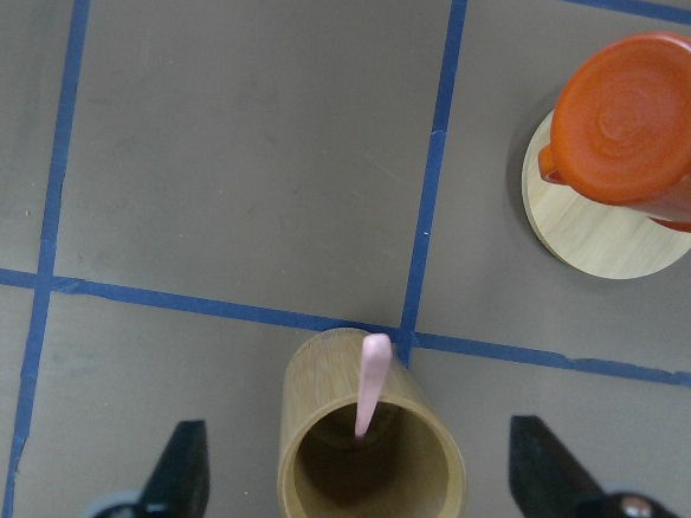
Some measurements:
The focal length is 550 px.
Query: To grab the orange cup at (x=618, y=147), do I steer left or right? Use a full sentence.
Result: In the photo, the orange cup at (x=618, y=147) is found to the right of the gripper.
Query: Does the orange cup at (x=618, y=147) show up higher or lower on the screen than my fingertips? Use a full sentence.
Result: In the photo, the orange cup at (x=618, y=147) appears higher than the fingertips.
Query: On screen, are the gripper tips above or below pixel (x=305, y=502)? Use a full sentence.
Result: In the frame, the gripper tips are above pixel (x=305, y=502).
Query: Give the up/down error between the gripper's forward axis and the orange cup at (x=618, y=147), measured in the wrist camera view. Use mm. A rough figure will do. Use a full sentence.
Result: The up/down offset of the orange cup at (x=618, y=147) from the tool axis, in the tool frame, is 86 millimeters up.
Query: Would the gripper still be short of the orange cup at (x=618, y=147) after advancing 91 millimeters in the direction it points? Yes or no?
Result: No.
